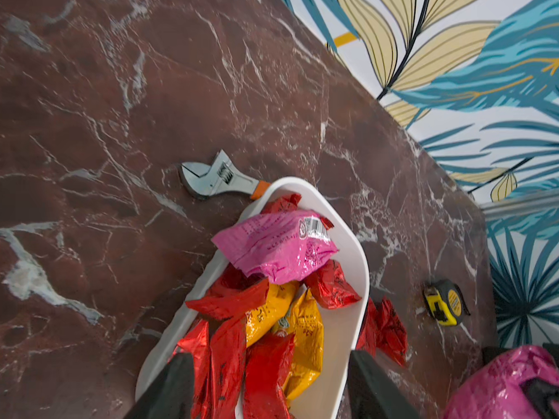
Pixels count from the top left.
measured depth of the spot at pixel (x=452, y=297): 52 centimeters
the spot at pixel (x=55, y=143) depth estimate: 22 centimeters
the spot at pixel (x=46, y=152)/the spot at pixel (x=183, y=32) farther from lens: The spot at pixel (x=183, y=32)
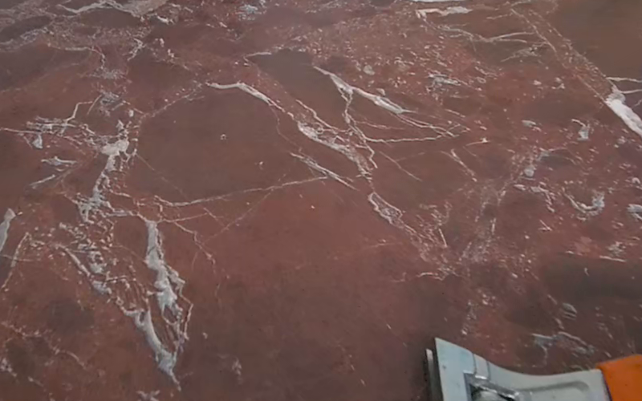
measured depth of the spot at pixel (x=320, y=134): 29 centimeters
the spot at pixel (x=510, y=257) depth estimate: 26 centimeters
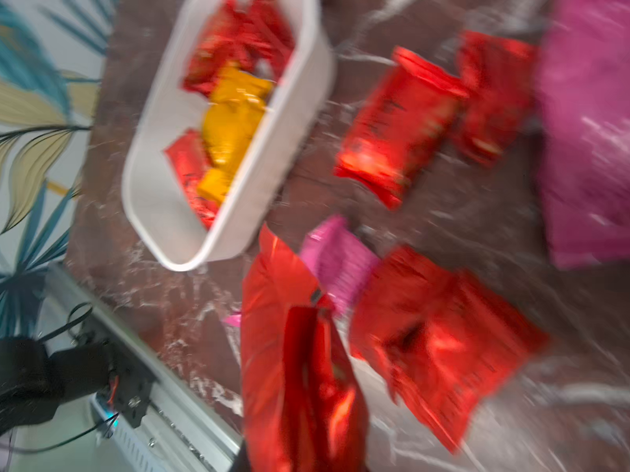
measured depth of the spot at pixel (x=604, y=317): 16 centimeters
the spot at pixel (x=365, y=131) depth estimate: 19 centimeters
